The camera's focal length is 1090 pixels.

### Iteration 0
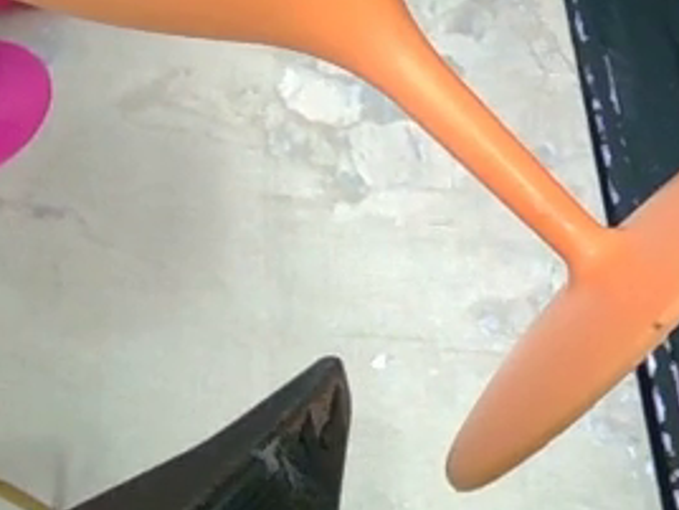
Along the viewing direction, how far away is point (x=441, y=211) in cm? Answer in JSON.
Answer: {"result_cm": 45.6}
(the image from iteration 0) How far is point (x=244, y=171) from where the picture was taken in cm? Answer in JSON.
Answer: {"result_cm": 48.6}

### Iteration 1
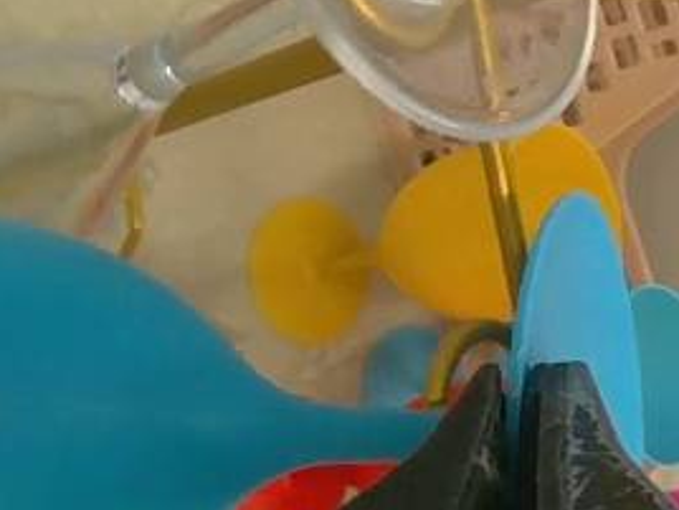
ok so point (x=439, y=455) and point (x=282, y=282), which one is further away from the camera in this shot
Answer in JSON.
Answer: {"result": "point (x=282, y=282)"}

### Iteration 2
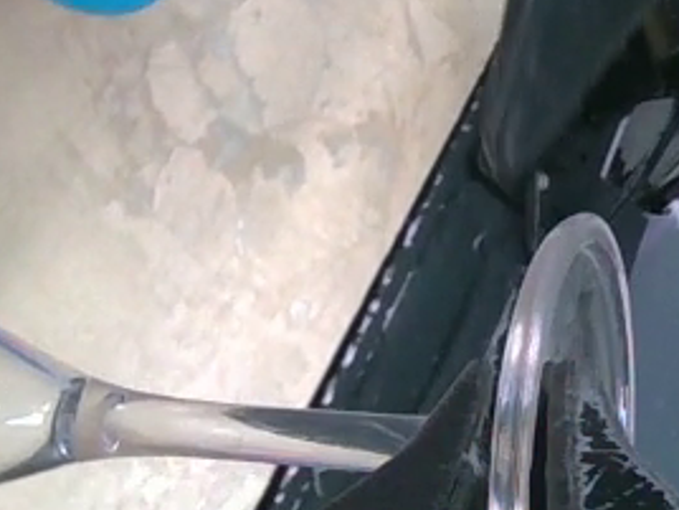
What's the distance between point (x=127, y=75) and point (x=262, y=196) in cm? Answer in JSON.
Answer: {"result_cm": 7.2}

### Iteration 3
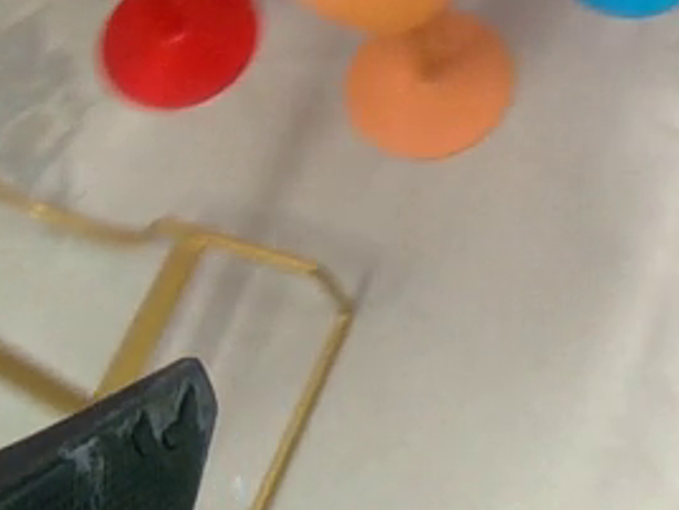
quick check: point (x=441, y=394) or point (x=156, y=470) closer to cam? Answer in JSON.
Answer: {"result": "point (x=156, y=470)"}
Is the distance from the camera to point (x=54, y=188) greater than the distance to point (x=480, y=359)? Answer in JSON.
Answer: {"result": true}
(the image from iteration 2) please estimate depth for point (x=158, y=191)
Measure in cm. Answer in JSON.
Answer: {"result_cm": 46.0}
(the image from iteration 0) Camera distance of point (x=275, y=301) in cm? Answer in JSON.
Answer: {"result_cm": 45.5}
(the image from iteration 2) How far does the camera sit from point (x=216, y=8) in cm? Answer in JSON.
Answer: {"result_cm": 49.4}
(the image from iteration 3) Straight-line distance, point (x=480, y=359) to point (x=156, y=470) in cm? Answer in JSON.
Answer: {"result_cm": 29.9}
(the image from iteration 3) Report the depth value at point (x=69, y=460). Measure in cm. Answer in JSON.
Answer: {"result_cm": 11.9}
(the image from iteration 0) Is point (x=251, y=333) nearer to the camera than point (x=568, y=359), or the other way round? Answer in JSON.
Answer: {"result": "point (x=568, y=359)"}
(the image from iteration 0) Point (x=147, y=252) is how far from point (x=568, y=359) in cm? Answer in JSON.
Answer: {"result_cm": 36.2}
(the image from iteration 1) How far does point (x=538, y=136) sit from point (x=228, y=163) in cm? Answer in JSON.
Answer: {"result_cm": 16.8}
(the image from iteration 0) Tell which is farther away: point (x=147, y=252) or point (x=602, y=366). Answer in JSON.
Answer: {"result": "point (x=147, y=252)"}
